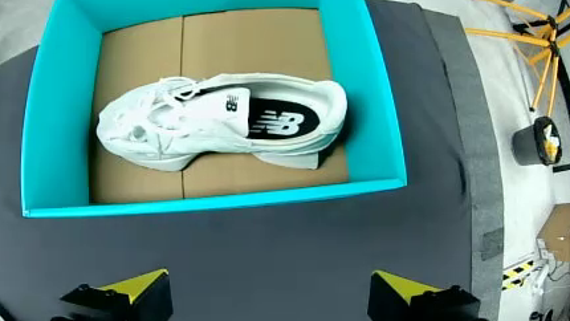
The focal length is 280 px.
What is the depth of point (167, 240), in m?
0.335
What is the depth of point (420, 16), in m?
0.395
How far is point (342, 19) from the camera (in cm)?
29.2
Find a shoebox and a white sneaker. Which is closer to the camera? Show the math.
Shoebox: at (257, 5), depth ≈ 36.6 cm
White sneaker: at (281, 118), depth ≈ 30.4 cm
Depths: 30.4 < 36.6
Closer to the camera: white sneaker
